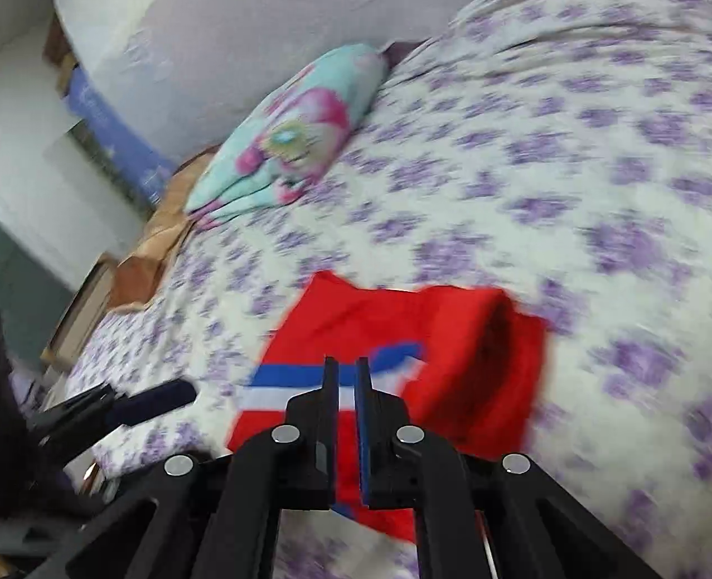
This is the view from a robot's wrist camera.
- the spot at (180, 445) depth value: 32 centimeters
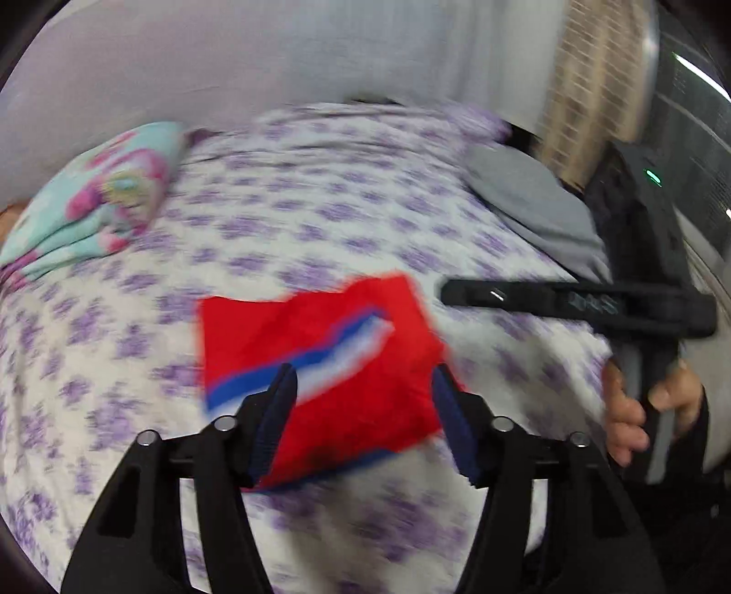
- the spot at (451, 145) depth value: 71 centimeters
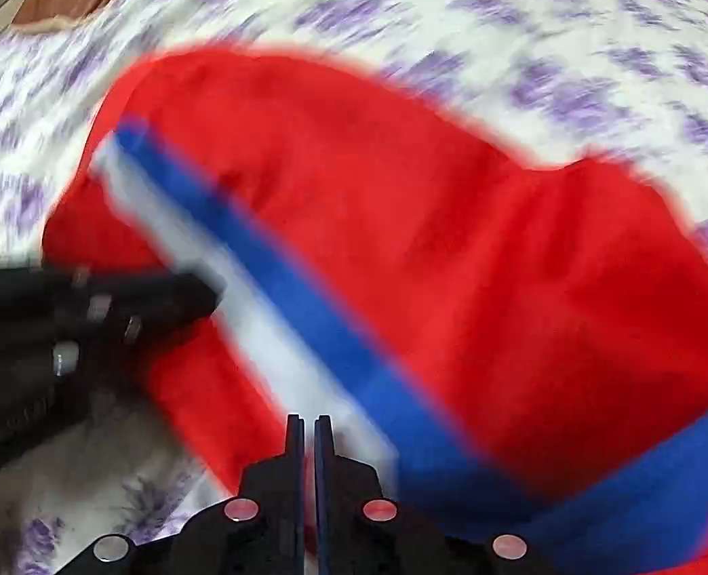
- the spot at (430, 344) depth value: 13 centimeters
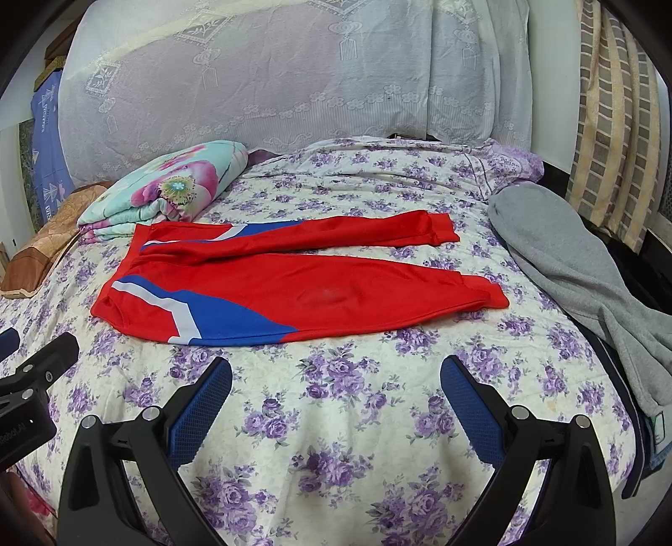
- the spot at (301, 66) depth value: 57 centimeters
